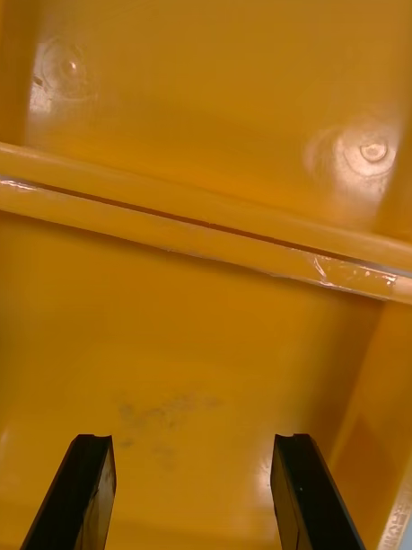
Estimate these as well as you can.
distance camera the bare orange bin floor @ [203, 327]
about 26.0 centimetres
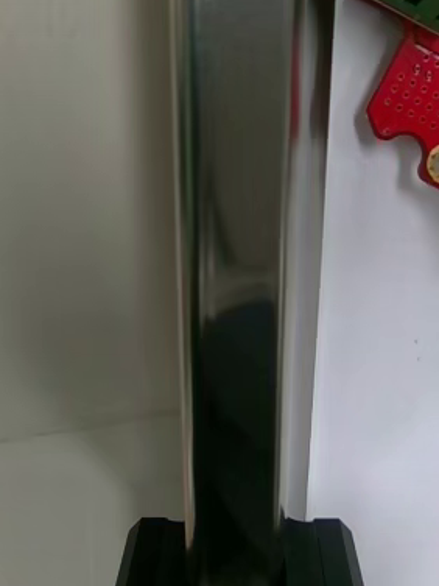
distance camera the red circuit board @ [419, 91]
about 9.9 centimetres
